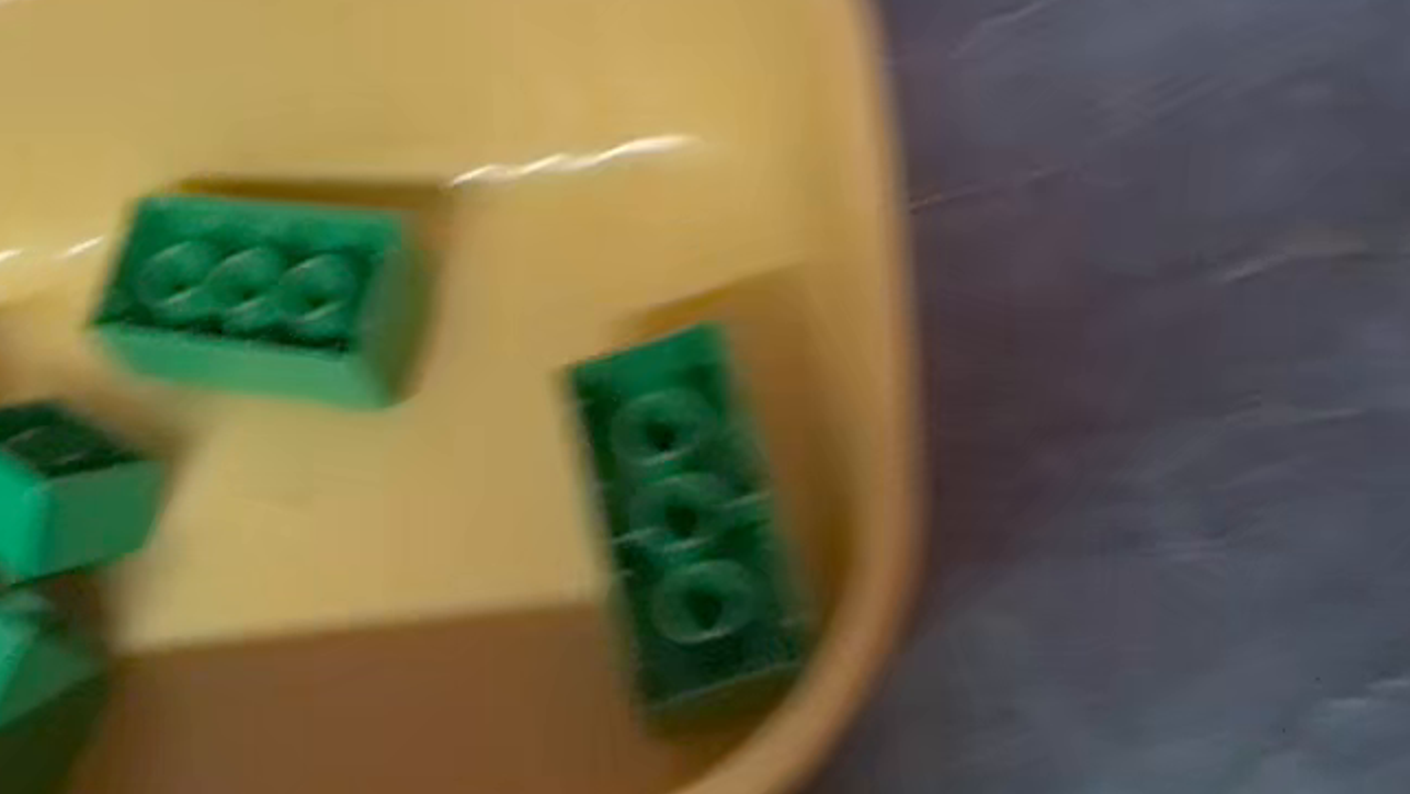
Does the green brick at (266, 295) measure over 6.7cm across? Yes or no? No
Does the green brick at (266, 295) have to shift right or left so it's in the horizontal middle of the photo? Right
